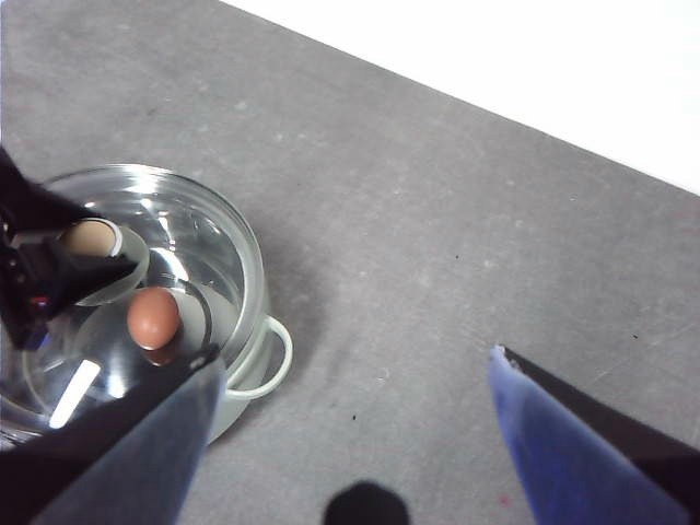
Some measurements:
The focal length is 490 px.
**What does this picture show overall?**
A robot's-eye view of a grey surface with a shiny round pot at the left that has an egg in it, while a dark gripper-like object reaches in beside a small cup-like item.

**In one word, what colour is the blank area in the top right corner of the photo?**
White

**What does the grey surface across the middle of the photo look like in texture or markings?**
It is mottled, with faint pale scuffs and a few small dark specks.

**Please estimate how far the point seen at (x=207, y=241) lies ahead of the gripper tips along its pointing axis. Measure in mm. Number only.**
326

